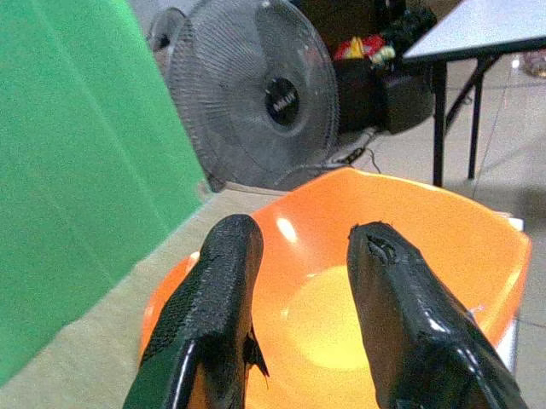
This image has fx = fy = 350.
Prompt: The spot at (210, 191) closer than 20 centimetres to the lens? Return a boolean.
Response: false

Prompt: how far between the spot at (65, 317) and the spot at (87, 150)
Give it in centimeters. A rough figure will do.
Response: The spot at (65, 317) and the spot at (87, 150) sit about 15 centimetres from each other.

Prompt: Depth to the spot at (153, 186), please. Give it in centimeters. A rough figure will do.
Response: From where the picture was taken, the spot at (153, 186) is about 37 centimetres away.

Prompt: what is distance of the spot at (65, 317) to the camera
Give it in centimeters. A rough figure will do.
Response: Relative to the camera, the spot at (65, 317) sits at a depth of 32 centimetres.

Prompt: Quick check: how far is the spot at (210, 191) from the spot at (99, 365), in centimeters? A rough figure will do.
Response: The direct distance between the spot at (210, 191) and the spot at (99, 365) works out to 23 centimetres.

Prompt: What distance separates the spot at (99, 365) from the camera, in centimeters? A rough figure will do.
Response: Judging by eye, the spot at (99, 365) is 29 centimetres from the camera.

